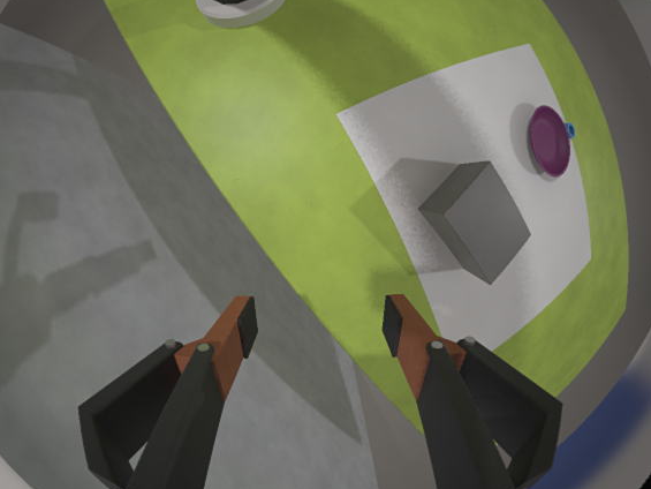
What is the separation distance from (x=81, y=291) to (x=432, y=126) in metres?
0.388

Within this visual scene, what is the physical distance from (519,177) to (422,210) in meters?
0.133

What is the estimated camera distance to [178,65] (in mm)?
174

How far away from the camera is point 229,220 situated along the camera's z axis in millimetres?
718

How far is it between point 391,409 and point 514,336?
45.50 inches

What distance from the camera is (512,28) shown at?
0.568ft

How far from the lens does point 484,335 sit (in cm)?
25.4

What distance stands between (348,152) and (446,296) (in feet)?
0.556

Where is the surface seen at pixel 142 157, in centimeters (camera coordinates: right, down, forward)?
(-39.4, -18.5, 43.2)

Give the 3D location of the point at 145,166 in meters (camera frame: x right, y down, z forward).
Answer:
(-0.377, -0.162, 0.430)

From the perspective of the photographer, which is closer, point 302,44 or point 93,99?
point 302,44

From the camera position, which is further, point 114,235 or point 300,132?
point 114,235

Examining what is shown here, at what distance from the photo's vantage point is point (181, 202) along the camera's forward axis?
50.6cm

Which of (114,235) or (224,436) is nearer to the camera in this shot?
(224,436)

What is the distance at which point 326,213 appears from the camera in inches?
8.45

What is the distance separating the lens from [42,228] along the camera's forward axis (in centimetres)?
15.3

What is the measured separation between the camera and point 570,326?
27.2 cm
